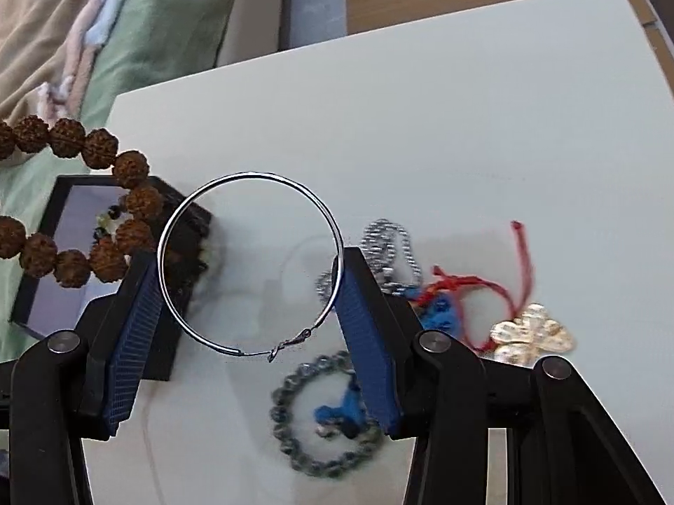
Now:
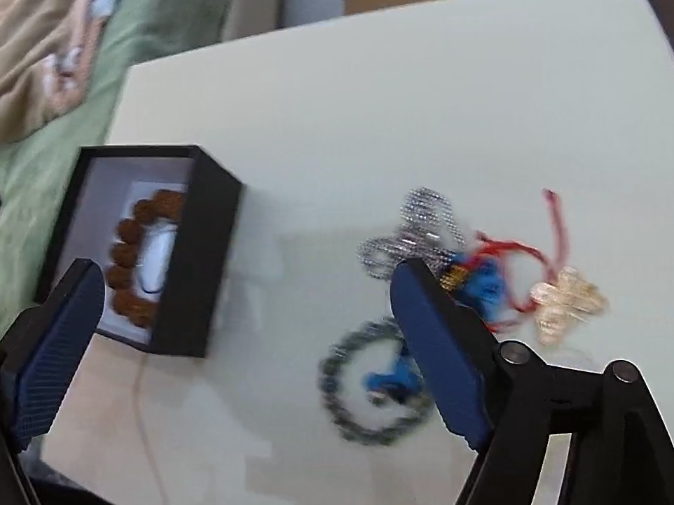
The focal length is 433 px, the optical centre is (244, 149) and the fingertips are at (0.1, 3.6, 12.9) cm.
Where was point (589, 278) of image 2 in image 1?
[555, 317]
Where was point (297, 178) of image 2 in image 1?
[264, 209]
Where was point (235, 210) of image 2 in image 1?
[204, 239]
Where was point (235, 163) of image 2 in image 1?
[206, 193]
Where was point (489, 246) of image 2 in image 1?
[445, 281]
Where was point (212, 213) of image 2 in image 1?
[184, 240]
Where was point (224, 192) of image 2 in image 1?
[194, 221]
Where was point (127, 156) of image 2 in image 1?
[101, 185]
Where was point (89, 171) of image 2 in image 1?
[68, 199]
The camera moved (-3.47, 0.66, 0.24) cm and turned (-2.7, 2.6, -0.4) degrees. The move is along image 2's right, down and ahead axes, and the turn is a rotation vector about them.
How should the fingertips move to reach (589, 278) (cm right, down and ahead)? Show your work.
In image 1: (555, 317)
Lens distortion: too large to triangulate
Depth ≈ 15.5 cm
Right of the camera ≈ 17.0 cm
Down from the camera ≈ 6.3 cm
From the fingertips = (right, down, depth) - fingertips = (17.0, 6.3, 15.5) - (0.1, 3.6, 12.9) = (16.9, 2.7, 2.6) cm
Would closing now pinch that exact spot? no
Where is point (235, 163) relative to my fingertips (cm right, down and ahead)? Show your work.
In image 1: (206, 193)
Lens distortion: small
With the camera's turn undone = (206, 193) rotated by (2.7, -2.6, 0.4) degrees = (186, 172)
Disparity in x = 186 - 235 = -49 px
Pixels from centre = 186 - 244 = -58 px
Depth = (focal length * move right - pixels from centre * move ahead) / disparity = (433 * (-3.47) - (-58) * 0.24) / (-49) = (-1502.51 - (-13.92)) / (-49) = -1488.59 / (-49) = 30.4 cm
Right of the camera = (x - centre x) * depth / focal length = (235 - 244) * 30.4 / 433 = -0.6 cm
Down from the camera = (y - centre y) * depth / focal length = (163 - 149) * 30.4 / 433 = 1.0 cm
From the fingertips = (right, down, depth) - fingertips = (-0.6, 1.0, 30.4) - (0.1, 3.6, 12.9) = (-0.7, -2.6, 17.5) cm
Would closing now pinch that exact spot? no
